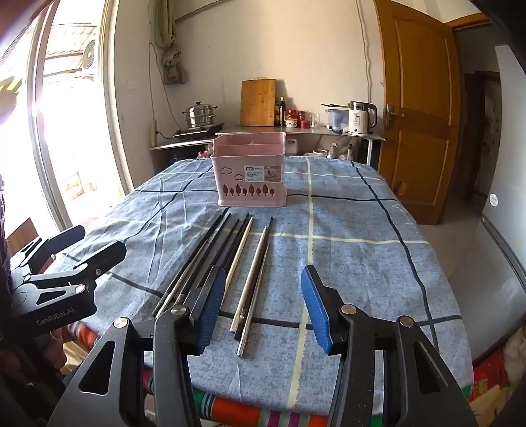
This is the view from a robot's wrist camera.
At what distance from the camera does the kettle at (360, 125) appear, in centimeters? Depth: 111.7cm.
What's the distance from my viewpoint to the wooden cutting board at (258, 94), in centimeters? Its depth is about 149.9cm.
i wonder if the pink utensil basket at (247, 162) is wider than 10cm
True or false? true
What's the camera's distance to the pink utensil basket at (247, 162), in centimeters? Approximately 37.5cm.
